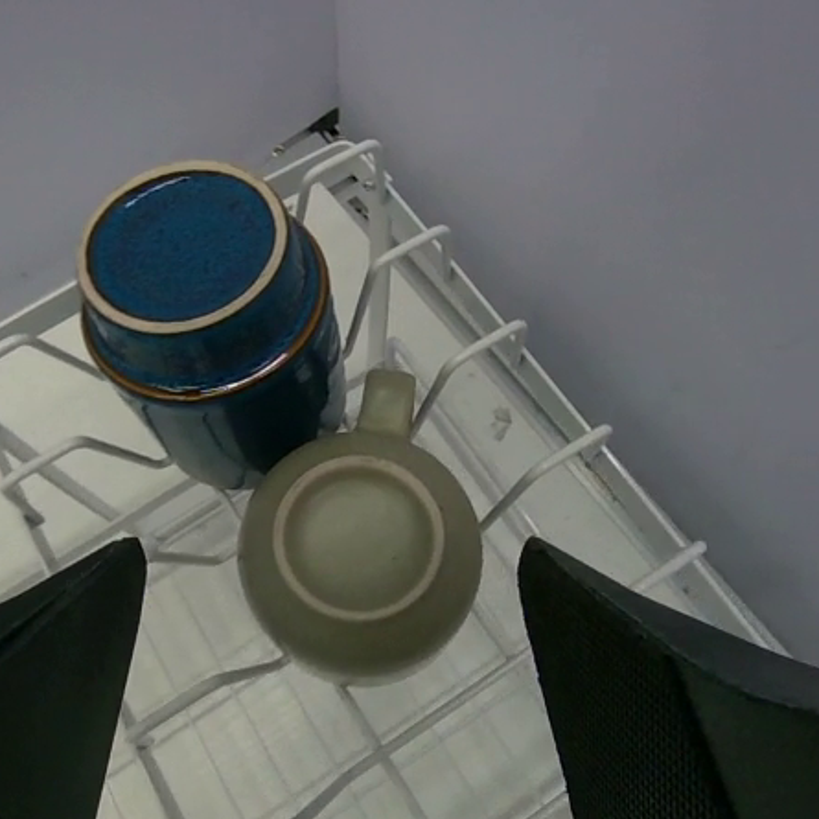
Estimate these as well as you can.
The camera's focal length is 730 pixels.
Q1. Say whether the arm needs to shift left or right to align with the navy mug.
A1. left

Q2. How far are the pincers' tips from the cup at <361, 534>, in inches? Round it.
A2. 1

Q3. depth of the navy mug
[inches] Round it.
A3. 6

